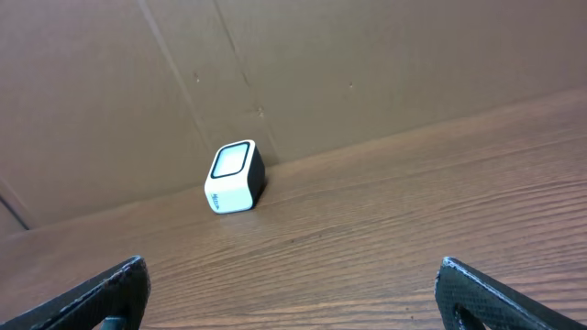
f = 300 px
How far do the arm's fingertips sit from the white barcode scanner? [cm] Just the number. 43.1
